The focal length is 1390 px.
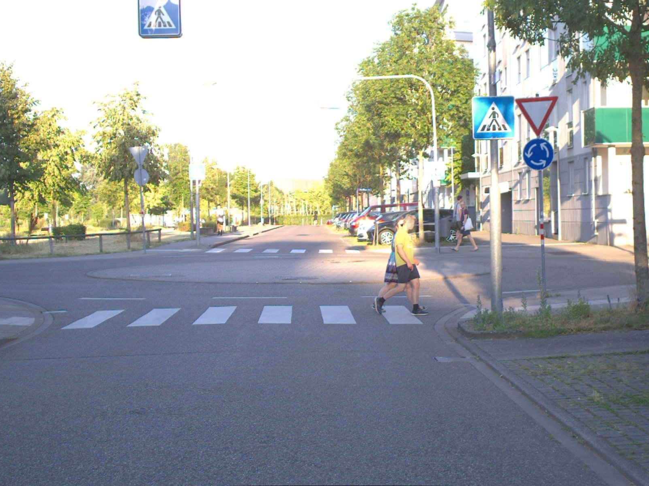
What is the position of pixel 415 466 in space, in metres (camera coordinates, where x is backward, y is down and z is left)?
(-8.84, 1.42, -0.58)

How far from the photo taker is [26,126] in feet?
158

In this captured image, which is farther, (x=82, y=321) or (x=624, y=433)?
(x=82, y=321)

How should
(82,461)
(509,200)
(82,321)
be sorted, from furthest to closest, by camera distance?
(509,200), (82,321), (82,461)

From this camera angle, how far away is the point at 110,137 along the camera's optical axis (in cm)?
5727

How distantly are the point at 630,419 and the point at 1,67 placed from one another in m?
41.1

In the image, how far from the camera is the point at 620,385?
41.7 feet

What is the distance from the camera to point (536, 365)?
14704mm

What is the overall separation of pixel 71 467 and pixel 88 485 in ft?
2.20

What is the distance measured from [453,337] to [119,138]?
131 feet

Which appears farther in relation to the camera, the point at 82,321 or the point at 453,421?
the point at 82,321

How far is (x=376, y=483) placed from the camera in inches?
325

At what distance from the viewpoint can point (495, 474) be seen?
8480 mm

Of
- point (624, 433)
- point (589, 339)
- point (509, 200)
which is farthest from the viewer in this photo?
point (509, 200)

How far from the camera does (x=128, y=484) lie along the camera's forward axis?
8180 mm

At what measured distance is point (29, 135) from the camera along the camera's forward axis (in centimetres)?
4874

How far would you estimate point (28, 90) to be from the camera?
159 ft

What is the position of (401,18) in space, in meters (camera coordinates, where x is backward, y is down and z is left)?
(-53.90, -8.67, -2.99)

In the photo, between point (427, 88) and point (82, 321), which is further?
point (427, 88)

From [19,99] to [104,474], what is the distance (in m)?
41.2

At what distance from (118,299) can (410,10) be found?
28551mm

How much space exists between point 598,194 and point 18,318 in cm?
3226

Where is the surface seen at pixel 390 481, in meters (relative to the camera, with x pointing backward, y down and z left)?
(-8.24, 1.41, -0.39)
